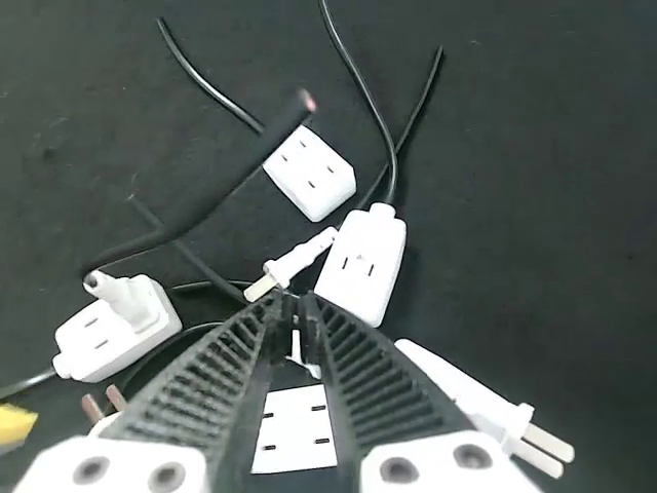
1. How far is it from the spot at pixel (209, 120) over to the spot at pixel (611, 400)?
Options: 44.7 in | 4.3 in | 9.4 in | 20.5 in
9.4 in
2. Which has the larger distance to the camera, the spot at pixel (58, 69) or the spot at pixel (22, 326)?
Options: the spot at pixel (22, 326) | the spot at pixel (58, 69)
the spot at pixel (58, 69)
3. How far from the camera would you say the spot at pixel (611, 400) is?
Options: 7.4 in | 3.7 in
7.4 in
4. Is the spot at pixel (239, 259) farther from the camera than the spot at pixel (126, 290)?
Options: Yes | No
Yes
